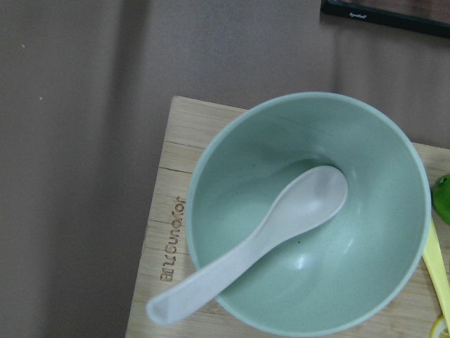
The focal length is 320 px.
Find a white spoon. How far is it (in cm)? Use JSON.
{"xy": [267, 239], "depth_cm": 19.3}
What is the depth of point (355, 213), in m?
0.218
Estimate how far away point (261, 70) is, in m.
0.300
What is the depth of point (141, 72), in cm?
29.2
